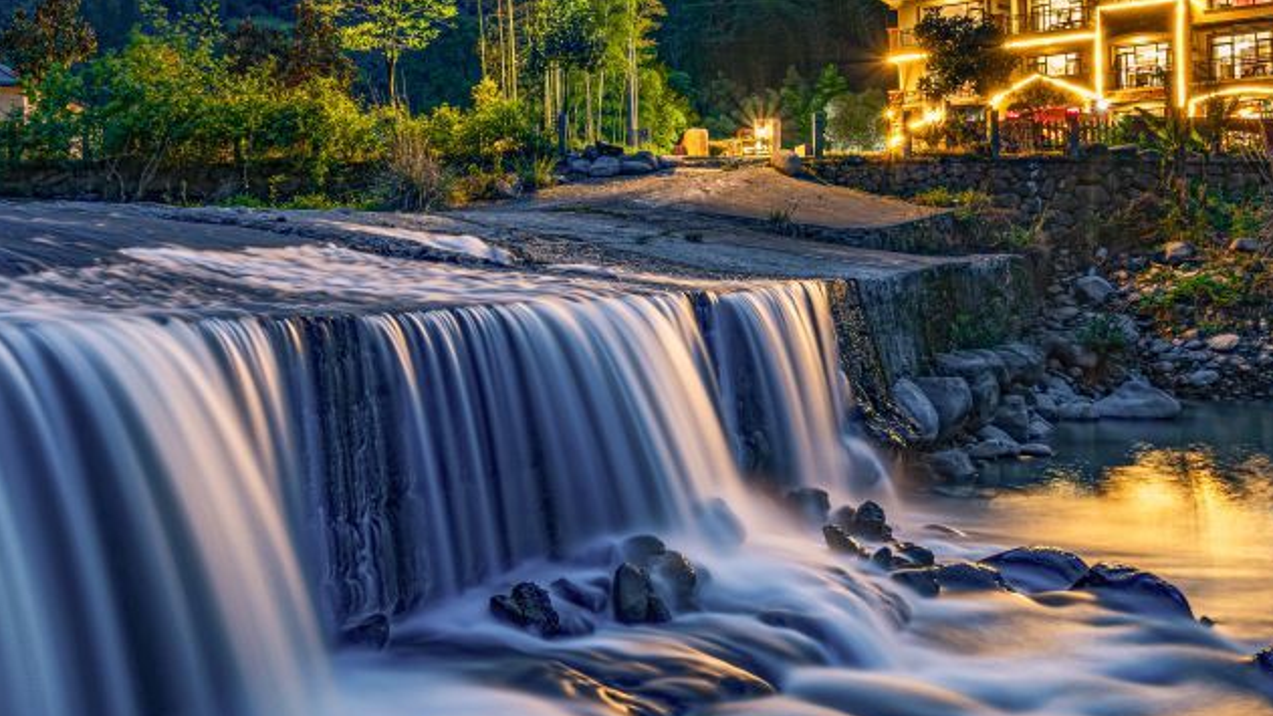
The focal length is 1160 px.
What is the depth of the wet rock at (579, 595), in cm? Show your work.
Edge pixels: (551, 581), (608, 604)
True size ≈ 37.1 cm
Size in pixels = √((608 - 551)² + (604 - 581)²) = 61 px
Depth = focal length × true size / size in pixels = 1160 × 37.1 / 61 = 705.5 cm
